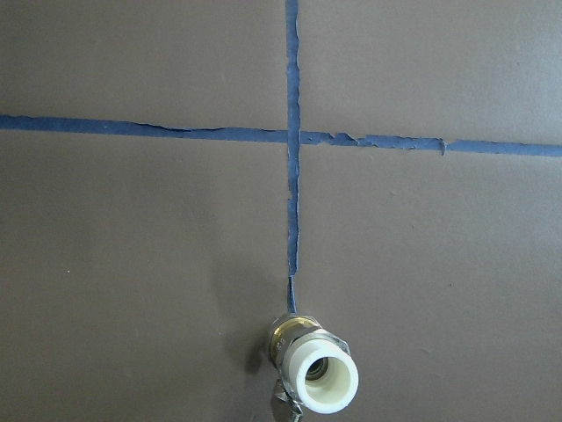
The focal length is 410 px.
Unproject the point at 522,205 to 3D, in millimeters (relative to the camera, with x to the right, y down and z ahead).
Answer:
(205, -7, 347)

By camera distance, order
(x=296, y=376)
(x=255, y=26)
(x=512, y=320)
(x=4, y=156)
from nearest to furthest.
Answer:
(x=296, y=376)
(x=4, y=156)
(x=255, y=26)
(x=512, y=320)

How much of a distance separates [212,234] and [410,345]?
0.578 feet

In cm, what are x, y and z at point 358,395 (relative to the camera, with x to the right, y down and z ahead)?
(5.8, 13.7, 30.8)

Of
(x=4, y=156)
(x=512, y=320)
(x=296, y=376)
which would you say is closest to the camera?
(x=296, y=376)

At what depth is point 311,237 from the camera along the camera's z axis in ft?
1.017

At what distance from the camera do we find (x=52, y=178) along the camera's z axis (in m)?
0.278

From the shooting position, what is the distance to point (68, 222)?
0.278m

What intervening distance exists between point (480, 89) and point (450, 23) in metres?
0.062

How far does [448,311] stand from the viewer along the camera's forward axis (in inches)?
12.88

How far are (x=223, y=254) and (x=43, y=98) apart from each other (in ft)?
0.539

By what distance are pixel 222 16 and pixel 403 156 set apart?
0.581 feet

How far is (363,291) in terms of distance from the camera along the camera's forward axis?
0.315 metres

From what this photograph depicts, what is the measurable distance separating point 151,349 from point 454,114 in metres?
0.299

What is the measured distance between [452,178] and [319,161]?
0.375ft

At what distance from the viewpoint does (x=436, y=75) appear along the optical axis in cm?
34.0

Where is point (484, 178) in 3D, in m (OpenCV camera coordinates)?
(0.170, -0.029, 0.342)

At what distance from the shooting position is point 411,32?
0.338m

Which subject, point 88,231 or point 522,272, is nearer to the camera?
point 88,231

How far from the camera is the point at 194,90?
0.301 meters

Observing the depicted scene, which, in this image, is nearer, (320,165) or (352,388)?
(352,388)

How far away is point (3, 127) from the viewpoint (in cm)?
27.5

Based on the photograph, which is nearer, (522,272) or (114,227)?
(114,227)
